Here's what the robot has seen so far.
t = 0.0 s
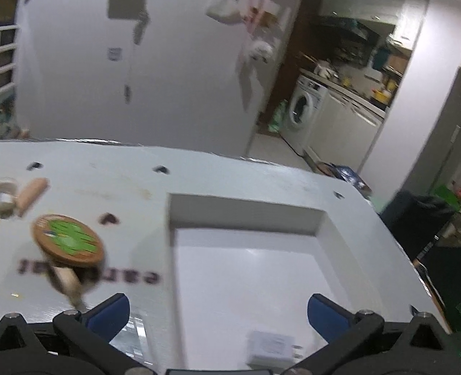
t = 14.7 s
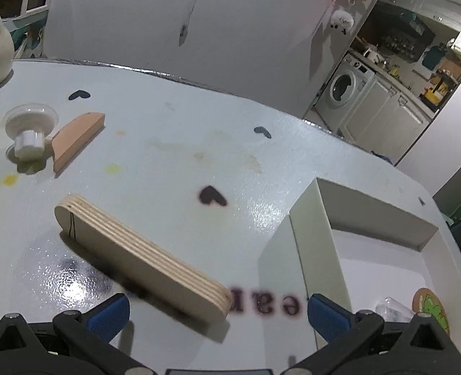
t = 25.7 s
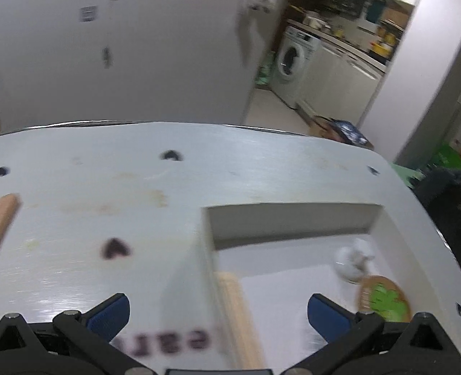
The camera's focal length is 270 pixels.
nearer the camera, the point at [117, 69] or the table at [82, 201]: table at [82, 201]
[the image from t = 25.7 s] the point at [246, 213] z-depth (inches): 11
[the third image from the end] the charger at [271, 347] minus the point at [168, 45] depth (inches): -29
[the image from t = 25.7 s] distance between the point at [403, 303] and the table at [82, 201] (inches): 17
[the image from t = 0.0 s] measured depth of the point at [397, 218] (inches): 23
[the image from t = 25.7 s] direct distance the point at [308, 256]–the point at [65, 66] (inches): 40
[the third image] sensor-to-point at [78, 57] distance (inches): 31
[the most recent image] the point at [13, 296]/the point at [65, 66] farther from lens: point at [65, 66]
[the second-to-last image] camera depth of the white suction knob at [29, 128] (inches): 7
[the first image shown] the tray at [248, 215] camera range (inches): 17
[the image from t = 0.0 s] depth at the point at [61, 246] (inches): 10
